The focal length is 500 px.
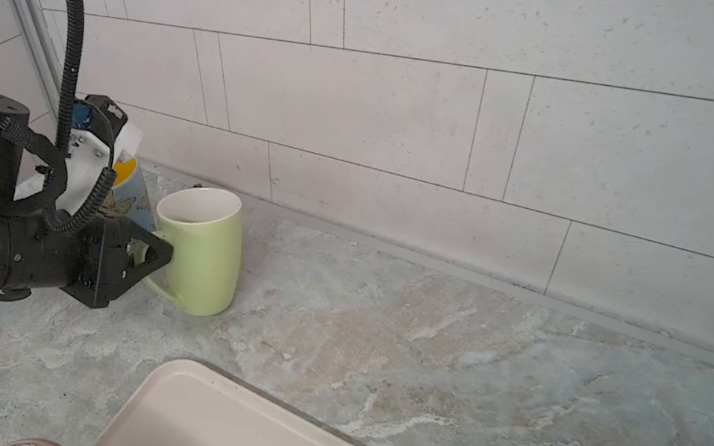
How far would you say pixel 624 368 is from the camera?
1.637 ft

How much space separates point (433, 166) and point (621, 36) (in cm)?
18.6

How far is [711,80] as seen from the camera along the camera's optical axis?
0.434m

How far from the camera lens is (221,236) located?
0.451 meters

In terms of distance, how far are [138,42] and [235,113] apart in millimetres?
167

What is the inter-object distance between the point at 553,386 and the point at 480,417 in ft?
0.237

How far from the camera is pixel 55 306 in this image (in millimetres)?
503

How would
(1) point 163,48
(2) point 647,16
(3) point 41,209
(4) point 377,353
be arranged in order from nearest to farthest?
(3) point 41,209
(2) point 647,16
(4) point 377,353
(1) point 163,48

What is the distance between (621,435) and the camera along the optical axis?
1.481ft

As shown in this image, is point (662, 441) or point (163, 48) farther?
point (163, 48)

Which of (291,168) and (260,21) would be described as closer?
(260,21)

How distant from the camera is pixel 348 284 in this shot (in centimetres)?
55.4

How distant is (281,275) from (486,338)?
0.693 ft

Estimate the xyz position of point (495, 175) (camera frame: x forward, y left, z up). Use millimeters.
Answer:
(542, -125, 41)

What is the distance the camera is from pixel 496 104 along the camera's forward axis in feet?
1.646

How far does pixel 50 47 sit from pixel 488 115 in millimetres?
644

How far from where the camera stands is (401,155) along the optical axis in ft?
1.873

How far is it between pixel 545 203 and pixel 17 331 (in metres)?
0.555

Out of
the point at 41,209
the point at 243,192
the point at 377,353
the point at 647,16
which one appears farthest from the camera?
the point at 243,192

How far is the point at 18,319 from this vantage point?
485mm

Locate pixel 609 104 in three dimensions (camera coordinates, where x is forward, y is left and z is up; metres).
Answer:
(0.468, -0.191, 0.087)

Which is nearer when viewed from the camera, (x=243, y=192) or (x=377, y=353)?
(x=377, y=353)

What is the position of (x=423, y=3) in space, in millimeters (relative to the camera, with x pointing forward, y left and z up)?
(477, -51, 180)
